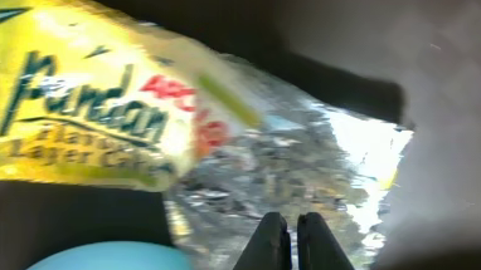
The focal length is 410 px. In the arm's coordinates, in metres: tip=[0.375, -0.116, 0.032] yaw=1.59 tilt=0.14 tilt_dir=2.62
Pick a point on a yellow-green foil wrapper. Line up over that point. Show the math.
Yellow-green foil wrapper: pixel (76, 96)
Spot straight below the gripper: (283, 181)
Gap right in the image ~ -0.053 m
Gap up in the image ~ 0.026 m
Image right, in the arm's axes = (cos(yaw), sin(yaw)) = (cos(1.59), sin(1.59)) = (-0.019, 1.000)
Image up, in the arm's axes = (-sin(yaw), cos(yaw)) = (-1.000, -0.019)
Move = gap right * image right + gap up * image up = -0.053 * (-0.019, 1.000) + 0.026 * (-1.000, -0.019) = (-0.025, -0.053) m
Target = tip + move = (0.375, -0.116) + (-0.025, -0.053) = (0.350, -0.169) m
Length of the move = sqrt((-0.025)**2 + (-0.053)**2) = 0.059 m
Lined up before moving (within 0.02 m)? 0.059 >= 0.02, so no
